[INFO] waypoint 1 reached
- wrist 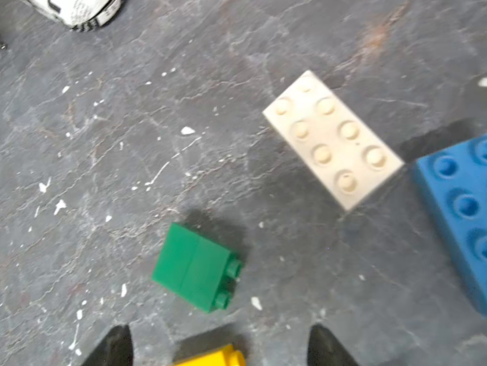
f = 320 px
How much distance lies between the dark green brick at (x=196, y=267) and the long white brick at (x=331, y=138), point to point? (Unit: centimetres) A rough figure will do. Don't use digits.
nine centimetres

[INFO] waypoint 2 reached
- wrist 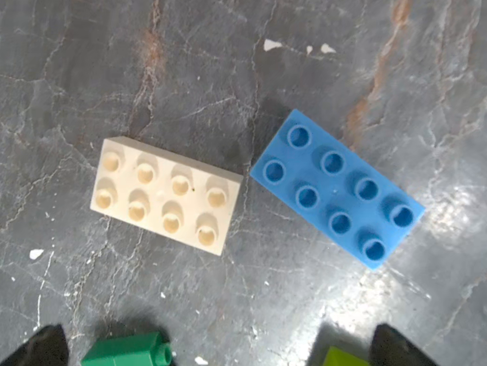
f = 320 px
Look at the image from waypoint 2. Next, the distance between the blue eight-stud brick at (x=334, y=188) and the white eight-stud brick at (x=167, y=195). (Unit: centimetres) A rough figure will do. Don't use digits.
seven centimetres

